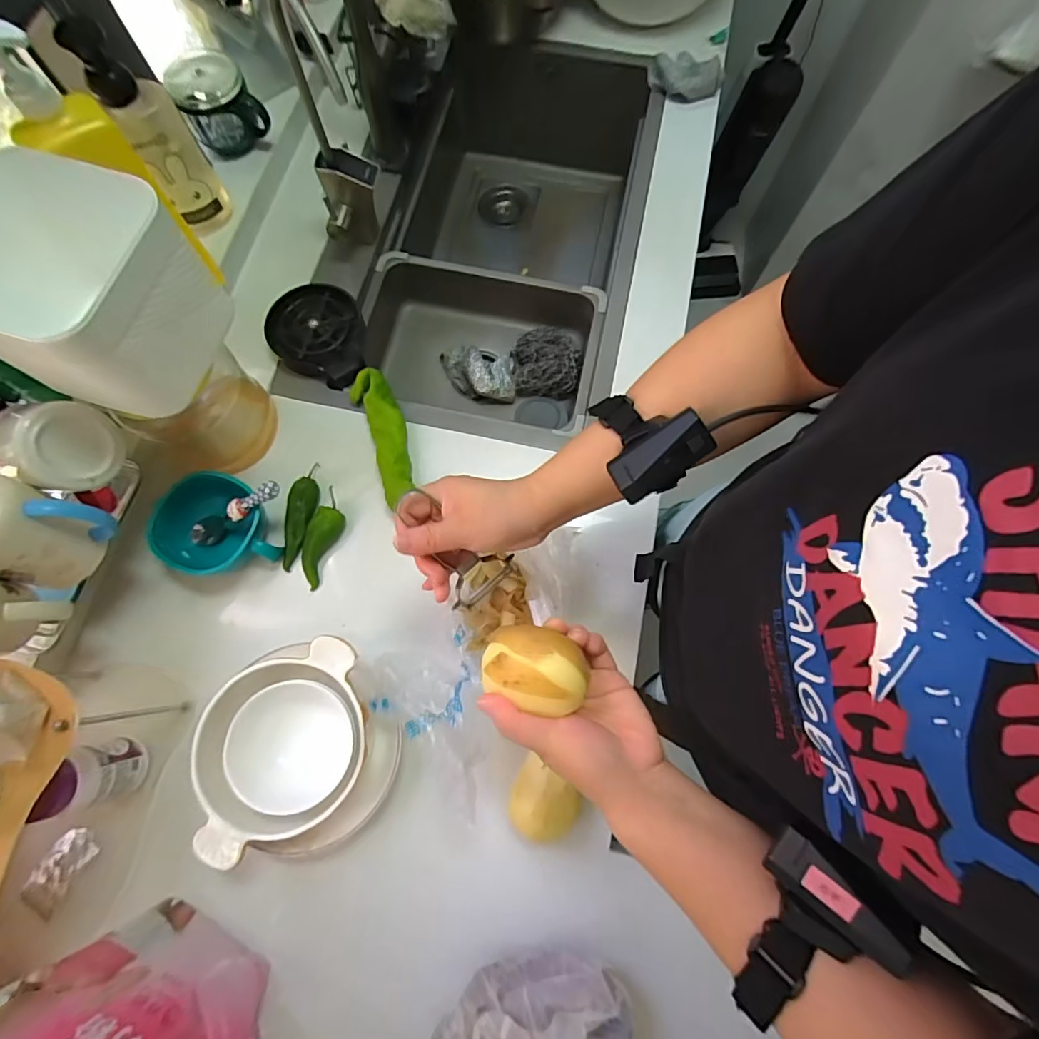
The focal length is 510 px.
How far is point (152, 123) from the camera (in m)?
0.58
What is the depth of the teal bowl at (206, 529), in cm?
59.0
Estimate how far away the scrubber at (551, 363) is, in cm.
77.8
